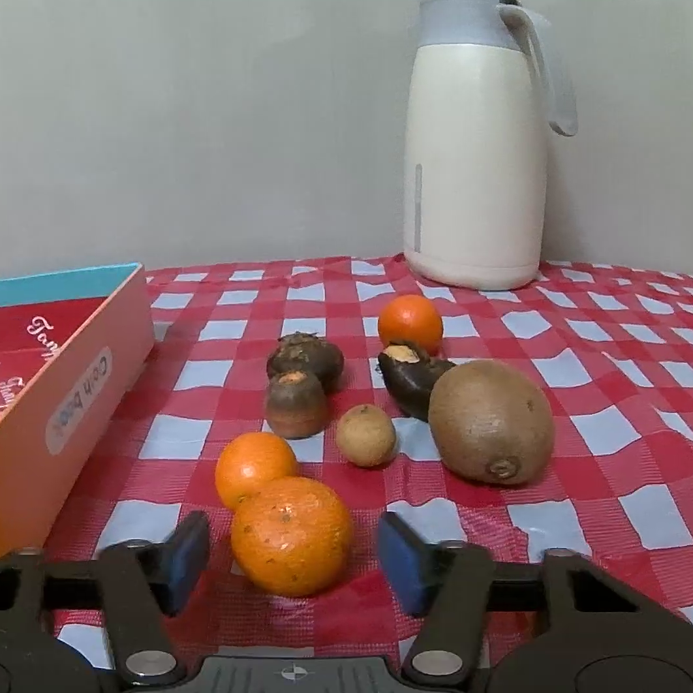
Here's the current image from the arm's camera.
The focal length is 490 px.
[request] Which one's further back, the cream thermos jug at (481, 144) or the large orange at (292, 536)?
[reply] From the camera's viewpoint, the farther of the cream thermos jug at (481, 144) and the large orange at (292, 536) is the cream thermos jug.
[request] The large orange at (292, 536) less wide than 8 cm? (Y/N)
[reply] Y
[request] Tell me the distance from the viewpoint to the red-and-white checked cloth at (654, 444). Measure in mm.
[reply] The red-and-white checked cloth at (654, 444) is at a depth of 192 mm.
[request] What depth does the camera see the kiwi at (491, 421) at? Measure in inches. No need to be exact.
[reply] From where the picture was taken, the kiwi at (491, 421) is about 7 in away.
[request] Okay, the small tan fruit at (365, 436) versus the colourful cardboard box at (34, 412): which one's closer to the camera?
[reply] The nearer to the camera, of the small tan fruit at (365, 436) and the colourful cardboard box at (34, 412), is the colourful cardboard box.
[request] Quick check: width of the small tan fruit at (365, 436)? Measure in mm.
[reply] A gripper closing on the small tan fruit at (365, 436) needs an opening of about 25 mm.
